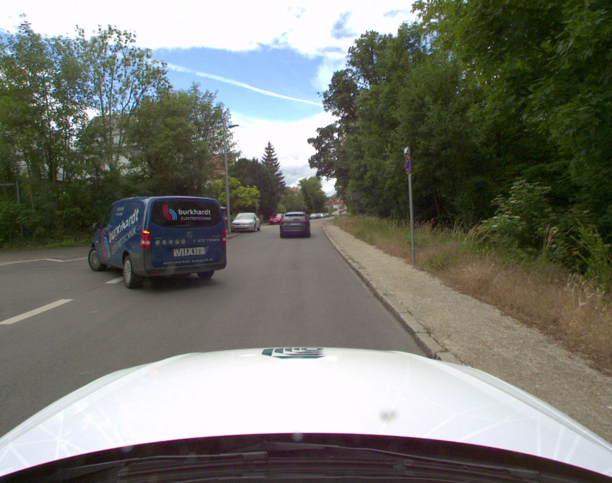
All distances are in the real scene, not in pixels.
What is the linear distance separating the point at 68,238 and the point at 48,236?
33.1 inches

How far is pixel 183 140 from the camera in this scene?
831 inches

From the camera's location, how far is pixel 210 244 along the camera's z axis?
24.8ft

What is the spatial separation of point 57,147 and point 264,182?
113 ft

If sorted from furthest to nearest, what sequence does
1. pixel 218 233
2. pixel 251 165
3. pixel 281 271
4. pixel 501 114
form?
pixel 251 165
pixel 281 271
pixel 218 233
pixel 501 114

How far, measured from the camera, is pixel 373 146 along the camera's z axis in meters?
19.5

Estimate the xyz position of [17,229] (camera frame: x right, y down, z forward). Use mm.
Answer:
(-13352, -562, 16731)

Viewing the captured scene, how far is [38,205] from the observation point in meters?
16.8

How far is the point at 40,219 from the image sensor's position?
16.1 metres

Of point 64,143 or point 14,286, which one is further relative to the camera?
point 64,143

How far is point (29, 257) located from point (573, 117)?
1677 centimetres

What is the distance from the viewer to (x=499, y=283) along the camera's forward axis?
6.06 metres

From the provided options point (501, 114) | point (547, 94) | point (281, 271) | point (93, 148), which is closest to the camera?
point (547, 94)

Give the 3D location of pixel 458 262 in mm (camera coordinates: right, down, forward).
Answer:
(3053, 394, 7816)

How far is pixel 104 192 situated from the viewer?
17437 mm

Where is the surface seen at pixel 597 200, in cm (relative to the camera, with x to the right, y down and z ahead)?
(856, -122, 1146)

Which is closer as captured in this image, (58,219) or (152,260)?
(152,260)

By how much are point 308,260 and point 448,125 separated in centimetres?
647

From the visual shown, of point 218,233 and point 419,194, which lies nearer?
point 218,233

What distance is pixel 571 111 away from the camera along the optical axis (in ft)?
15.6

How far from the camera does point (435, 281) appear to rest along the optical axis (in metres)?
7.26

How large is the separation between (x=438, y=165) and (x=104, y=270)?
12.9 metres

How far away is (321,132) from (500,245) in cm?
6218
